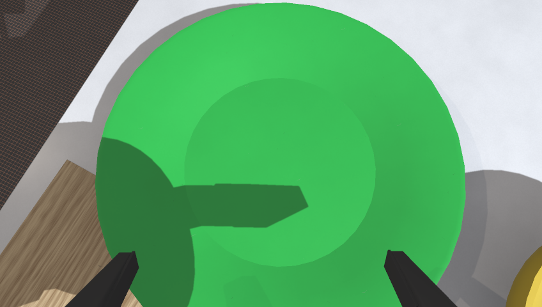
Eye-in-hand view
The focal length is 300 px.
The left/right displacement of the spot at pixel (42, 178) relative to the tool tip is 5 in to the left.
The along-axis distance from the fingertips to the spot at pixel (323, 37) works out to 4 in.
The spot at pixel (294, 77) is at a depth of 8 in.
